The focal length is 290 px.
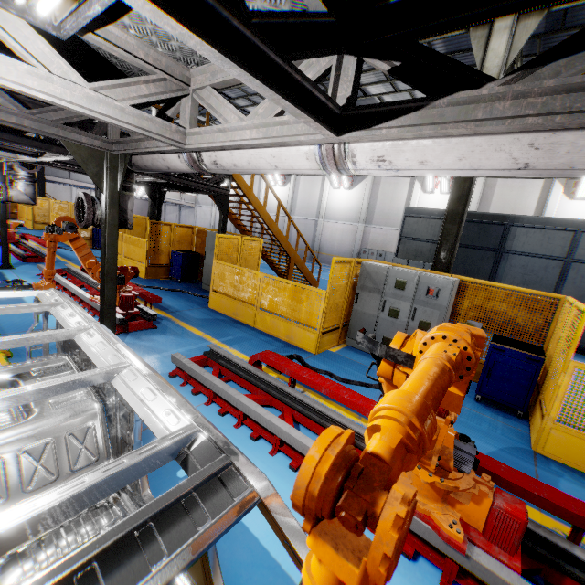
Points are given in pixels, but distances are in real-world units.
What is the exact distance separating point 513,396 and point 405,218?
989 cm

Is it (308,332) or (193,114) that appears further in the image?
(308,332)

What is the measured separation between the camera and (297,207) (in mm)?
28891

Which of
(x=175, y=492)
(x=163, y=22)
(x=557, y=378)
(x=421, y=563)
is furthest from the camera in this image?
(x=557, y=378)

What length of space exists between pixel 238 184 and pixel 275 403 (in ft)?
23.8

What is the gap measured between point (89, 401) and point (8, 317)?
5717 millimetres

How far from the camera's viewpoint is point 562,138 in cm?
157

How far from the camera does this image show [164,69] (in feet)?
9.86

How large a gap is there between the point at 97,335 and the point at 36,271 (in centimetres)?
1107

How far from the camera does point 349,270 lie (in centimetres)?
705

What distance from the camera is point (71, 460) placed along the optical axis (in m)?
2.20

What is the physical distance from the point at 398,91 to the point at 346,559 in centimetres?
1569

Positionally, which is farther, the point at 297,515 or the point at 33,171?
the point at 33,171

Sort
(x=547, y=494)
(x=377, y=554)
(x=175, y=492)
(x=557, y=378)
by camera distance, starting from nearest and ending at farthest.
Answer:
1. (x=377, y=554)
2. (x=175, y=492)
3. (x=547, y=494)
4. (x=557, y=378)

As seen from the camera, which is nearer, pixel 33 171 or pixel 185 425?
pixel 185 425

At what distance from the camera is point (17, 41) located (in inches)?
85.8

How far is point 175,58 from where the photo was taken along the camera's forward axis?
119 inches

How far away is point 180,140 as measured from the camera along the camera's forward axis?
331 centimetres

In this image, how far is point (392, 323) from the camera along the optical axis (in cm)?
685

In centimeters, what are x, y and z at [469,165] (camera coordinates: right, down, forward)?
(117, -83, 193)

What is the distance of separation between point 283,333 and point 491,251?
31.6 ft

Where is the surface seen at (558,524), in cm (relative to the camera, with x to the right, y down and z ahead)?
(292, 254, 321)

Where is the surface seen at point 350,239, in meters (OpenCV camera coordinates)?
(5.10, -4.70, 25.70)
